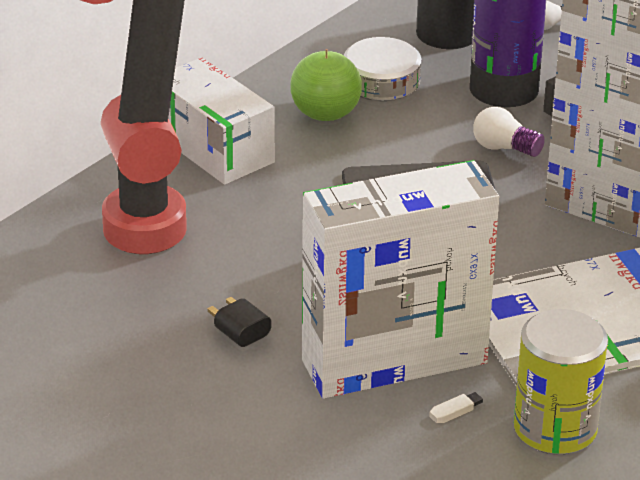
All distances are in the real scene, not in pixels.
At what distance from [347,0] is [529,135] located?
616 mm

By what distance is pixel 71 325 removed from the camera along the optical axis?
2.030 meters

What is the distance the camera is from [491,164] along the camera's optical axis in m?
2.253

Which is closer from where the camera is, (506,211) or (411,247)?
(411,247)

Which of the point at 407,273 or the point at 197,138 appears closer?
the point at 407,273

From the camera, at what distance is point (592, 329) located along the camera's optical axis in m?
1.856

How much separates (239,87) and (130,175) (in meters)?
0.222

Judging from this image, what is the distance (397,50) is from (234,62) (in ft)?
1.102

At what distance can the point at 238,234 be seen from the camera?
7.051 ft

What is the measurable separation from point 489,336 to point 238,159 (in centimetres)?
36.0

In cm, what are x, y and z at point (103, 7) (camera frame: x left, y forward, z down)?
(24.1, 240.5, -25.8)

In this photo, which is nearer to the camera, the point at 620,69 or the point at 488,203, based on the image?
the point at 488,203

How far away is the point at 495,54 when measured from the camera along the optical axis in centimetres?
230.7

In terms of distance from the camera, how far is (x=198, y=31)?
8.407 ft

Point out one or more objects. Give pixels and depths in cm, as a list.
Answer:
- plug [241, 321]: 199.9 cm

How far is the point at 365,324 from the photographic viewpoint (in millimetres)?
1913

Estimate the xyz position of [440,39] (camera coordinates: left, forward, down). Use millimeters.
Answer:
(-135, 2433, -225)

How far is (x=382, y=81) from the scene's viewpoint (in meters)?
2.330
